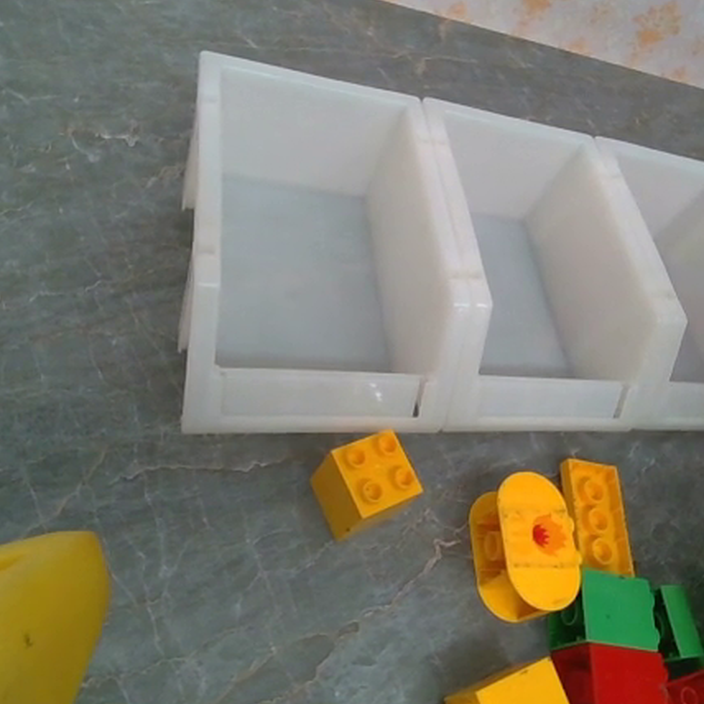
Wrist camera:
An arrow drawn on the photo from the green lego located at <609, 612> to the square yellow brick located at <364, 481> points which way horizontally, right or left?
Left.
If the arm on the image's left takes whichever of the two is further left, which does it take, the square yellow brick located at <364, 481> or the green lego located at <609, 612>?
The square yellow brick.
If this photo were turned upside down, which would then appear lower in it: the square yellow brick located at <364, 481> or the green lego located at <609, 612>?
The square yellow brick.
